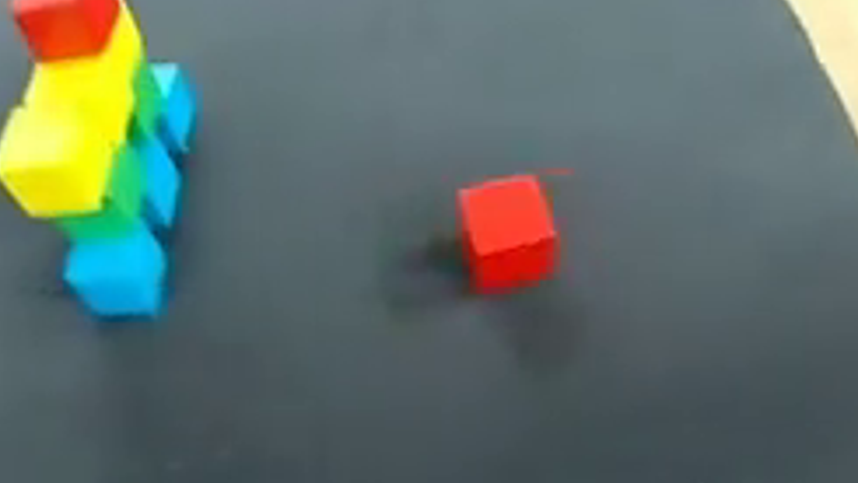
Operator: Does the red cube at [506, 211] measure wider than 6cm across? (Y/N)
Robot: N
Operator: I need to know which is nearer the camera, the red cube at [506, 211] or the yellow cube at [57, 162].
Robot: the yellow cube
